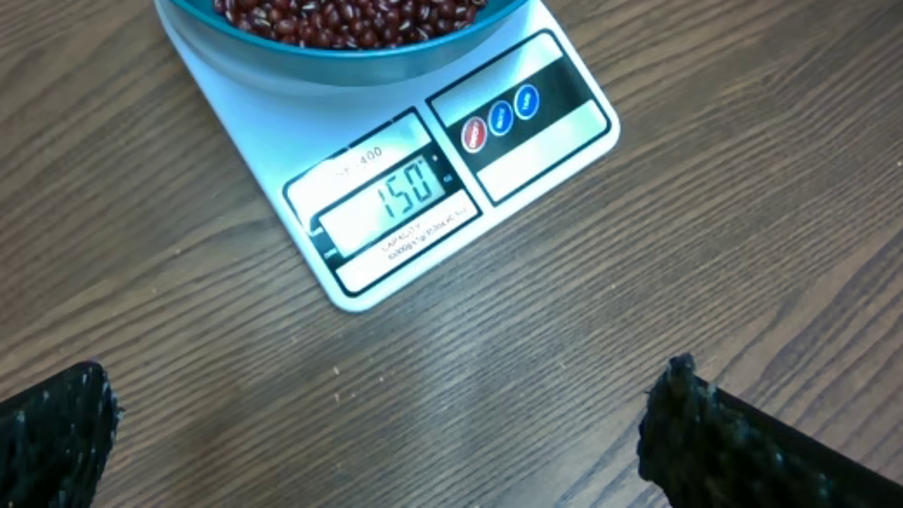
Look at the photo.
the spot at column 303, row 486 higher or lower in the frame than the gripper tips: lower
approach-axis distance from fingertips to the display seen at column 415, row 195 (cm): 14.7
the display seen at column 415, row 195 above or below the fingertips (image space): above
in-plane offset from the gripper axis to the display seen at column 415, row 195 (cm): right: 1.1, down: 3.3
